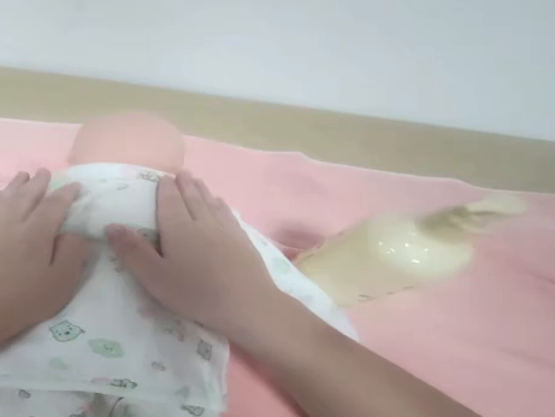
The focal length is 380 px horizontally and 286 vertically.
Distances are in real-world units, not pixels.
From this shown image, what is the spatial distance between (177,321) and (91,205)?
12.4 centimetres

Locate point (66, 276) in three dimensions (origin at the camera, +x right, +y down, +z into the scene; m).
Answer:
(-0.117, 0.052, 0.208)

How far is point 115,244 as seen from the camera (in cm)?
24.3

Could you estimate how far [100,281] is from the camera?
8.90 inches

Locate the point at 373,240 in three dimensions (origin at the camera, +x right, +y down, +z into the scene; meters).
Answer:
(0.062, 0.033, 0.340)

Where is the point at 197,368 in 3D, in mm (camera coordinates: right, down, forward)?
(-43, 138, 246)

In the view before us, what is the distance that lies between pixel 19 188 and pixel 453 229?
0.945 feet

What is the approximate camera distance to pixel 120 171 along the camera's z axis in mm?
297

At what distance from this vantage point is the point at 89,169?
11.18 inches

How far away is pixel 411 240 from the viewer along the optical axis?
332 millimetres

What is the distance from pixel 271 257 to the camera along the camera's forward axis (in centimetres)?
34.8

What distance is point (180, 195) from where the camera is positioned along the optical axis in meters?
0.30

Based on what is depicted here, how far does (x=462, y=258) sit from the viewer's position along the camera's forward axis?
33.9 cm

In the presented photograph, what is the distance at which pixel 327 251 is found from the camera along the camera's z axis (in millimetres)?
363

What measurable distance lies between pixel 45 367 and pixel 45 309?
0.05 m
